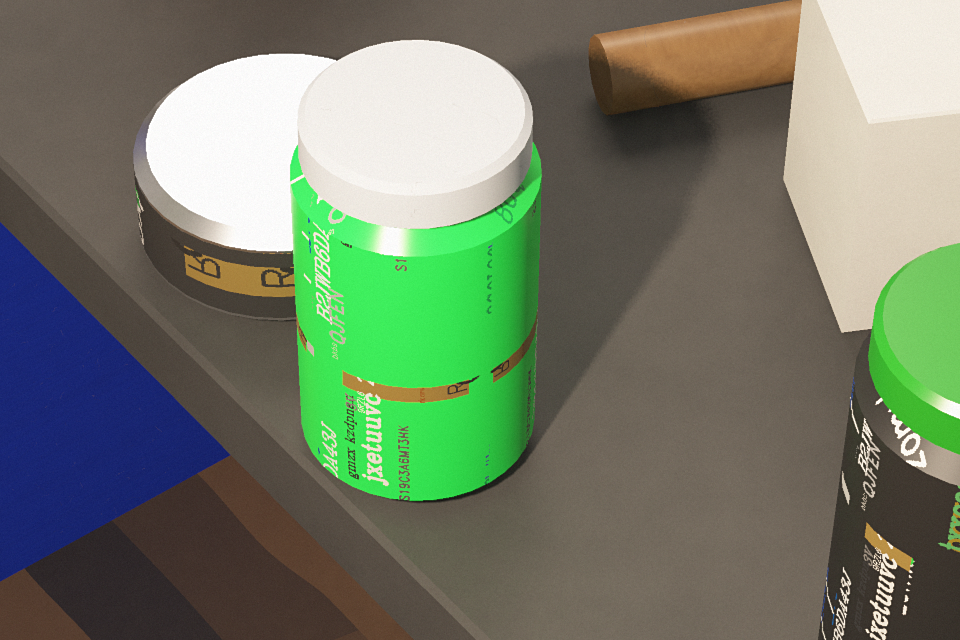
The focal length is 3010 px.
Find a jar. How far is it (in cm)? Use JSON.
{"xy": [416, 268], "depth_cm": 74.4}
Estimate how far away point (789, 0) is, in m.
0.967
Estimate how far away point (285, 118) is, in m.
0.871
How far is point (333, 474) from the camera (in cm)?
81.1
